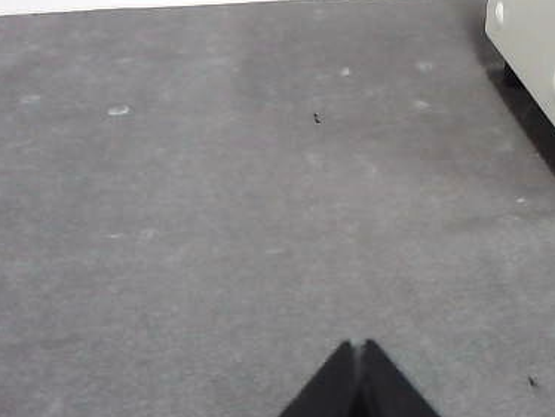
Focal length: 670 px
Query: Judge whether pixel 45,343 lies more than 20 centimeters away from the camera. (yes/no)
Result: Yes.
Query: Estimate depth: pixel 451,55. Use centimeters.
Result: 55.6 centimeters, roughly.
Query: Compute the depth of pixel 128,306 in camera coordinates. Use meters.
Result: The depth is 0.328 meters.
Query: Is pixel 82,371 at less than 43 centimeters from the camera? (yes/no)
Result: Yes.
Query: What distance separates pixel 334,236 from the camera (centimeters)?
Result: That's 35.8 centimeters.
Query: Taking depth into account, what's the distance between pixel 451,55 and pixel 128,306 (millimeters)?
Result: The distance is about 360 millimeters.
